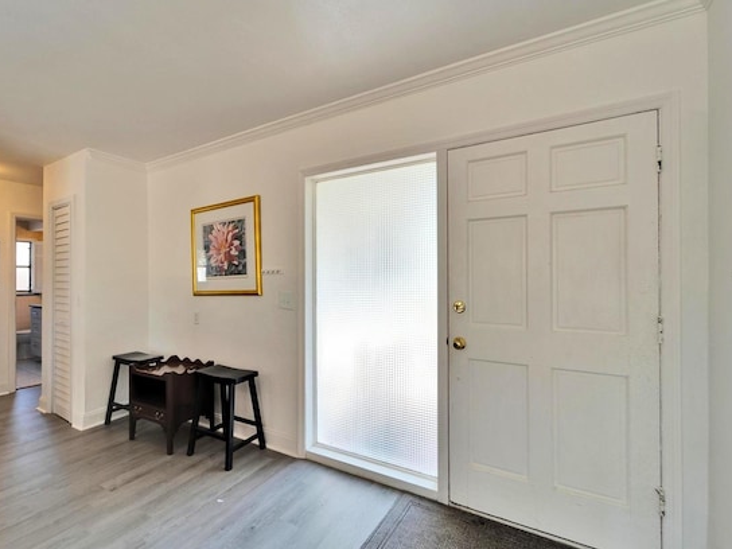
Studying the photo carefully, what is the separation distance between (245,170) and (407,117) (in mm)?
1394

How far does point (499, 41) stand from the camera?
5.98 feet

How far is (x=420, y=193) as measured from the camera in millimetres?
2267

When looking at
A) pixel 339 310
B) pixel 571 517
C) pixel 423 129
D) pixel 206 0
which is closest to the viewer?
pixel 206 0

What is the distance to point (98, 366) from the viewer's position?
3220 millimetres

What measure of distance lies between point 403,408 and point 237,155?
2.29 metres

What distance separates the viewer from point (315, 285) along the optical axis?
2648mm

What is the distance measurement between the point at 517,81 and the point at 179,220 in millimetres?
2916

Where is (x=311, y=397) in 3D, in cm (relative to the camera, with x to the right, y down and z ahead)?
(-39, 87, 262)

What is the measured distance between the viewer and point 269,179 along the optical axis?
2.78 metres

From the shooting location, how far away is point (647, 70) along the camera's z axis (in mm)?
1671

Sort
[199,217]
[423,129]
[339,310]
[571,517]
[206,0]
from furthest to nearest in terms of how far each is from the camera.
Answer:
[199,217]
[339,310]
[423,129]
[571,517]
[206,0]

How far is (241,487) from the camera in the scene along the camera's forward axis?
7.33ft

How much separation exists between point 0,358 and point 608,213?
227 inches

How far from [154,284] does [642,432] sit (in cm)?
386

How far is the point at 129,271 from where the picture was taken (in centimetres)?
346

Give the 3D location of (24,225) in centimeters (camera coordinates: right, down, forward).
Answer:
(-561, -80, 587)

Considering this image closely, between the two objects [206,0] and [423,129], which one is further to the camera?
[423,129]

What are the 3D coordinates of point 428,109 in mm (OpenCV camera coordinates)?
(353, -947, 2165)

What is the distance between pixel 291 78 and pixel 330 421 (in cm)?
223

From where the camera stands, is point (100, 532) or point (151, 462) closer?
point (100, 532)

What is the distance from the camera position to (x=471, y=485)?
203cm

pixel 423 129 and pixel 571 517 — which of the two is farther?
pixel 423 129
